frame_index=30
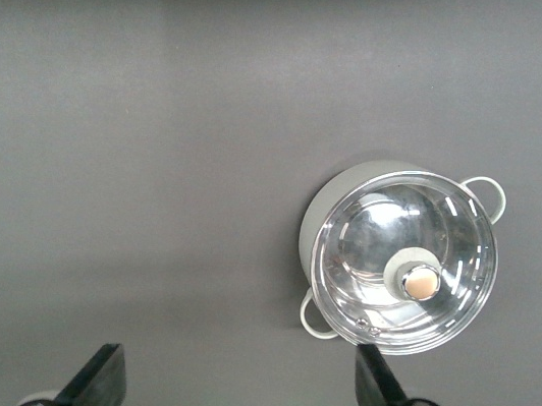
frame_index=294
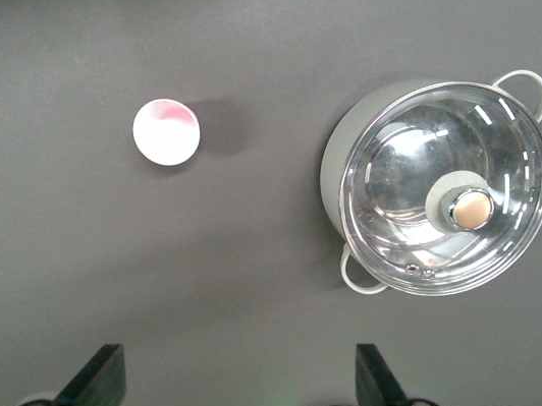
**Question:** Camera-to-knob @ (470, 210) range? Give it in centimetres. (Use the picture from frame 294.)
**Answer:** Close to 39.7cm.

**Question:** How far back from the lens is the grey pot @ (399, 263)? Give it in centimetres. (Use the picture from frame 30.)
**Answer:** It's 46.8cm away.

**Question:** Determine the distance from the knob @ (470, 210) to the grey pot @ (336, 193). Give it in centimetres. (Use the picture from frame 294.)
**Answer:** Somewhere around 14.2cm.

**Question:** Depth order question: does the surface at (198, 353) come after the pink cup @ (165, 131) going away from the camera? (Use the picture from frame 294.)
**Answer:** yes

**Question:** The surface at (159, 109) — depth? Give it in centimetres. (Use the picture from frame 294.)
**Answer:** I'd say 51.1cm.

